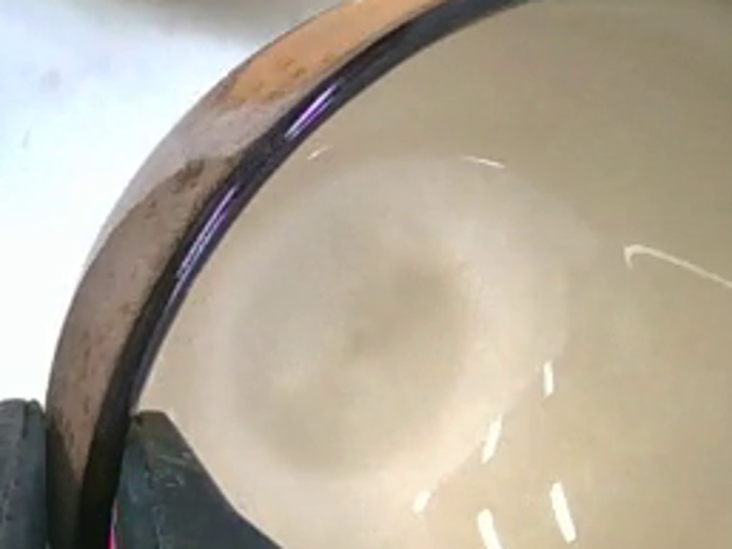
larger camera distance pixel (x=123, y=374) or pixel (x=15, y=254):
pixel (x=15, y=254)
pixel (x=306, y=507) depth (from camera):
207 millimetres
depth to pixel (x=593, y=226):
206 millimetres
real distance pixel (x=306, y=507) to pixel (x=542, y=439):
41 millimetres
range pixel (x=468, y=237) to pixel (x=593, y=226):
19 millimetres
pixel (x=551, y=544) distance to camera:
215 millimetres
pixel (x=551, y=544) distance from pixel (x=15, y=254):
171 millimetres
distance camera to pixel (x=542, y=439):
216 millimetres
